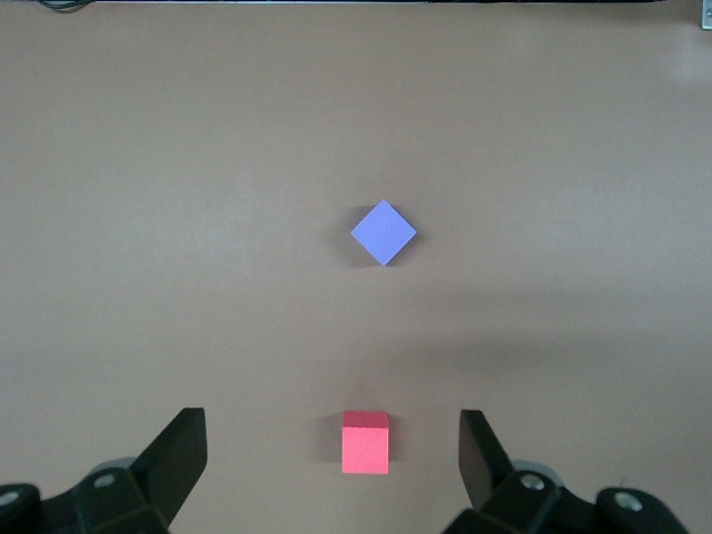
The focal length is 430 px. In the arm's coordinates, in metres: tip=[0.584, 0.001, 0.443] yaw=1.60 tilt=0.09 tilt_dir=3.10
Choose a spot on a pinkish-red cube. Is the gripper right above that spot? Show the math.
Pinkish-red cube: pixel (364, 431)
Going straight down, the gripper lands at: (351, 316)
Error right in the image ≈ 0.015 m
Error up in the image ≈ -0.142 m
Image right, in the arm's axes = (cos(yaw), sin(yaw)) = (cos(1.60), sin(1.60)) = (-0.029, 1.000)
Image up, in the arm's axes = (-sin(yaw), cos(yaw)) = (-1.000, -0.029)
Move = error right · image right + error up · image up = 0.015 · (-0.029, 1.000) + (-0.142) · (-1.000, -0.029) = (0.142, 0.019) m
New position = tip + move = (0.584, 0.001) + (0.142, 0.019) = (0.726, 0.020) m
Distance to move = √(0.142² + 0.019²) = 0.143 m
Lined up (within 0.02 m)? 0.143 ≥ 0.02, so no
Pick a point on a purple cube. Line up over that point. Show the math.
Purple cube: pixel (384, 233)
Going straight down, the gripper lands at: (351, 316)
Error right in the image ≈ 0.044 m
Error up in the image ≈ 0.112 m
Image right, in the arm's axes = (cos(yaw), sin(yaw)) = (cos(1.60), sin(1.60)) = (-0.029, 1.000)
Image up, in the arm's axes = (-sin(yaw), cos(yaw)) = (-1.000, -0.029)
Move = error right · image right + error up · image up = 0.044 · (-0.029, 1.000) + 0.112 · (-1.000, -0.029) = (-0.113, 0.041) m
New position = tip + move = (0.584, 0.001) + (-0.113, 0.041) = (0.471, 0.042) m
Distance to move = √((-0.113)² + 0.041²) = 0.120 m
Lined up to begin with (within 0.02 m)? 0.120 ≥ 0.02, so no
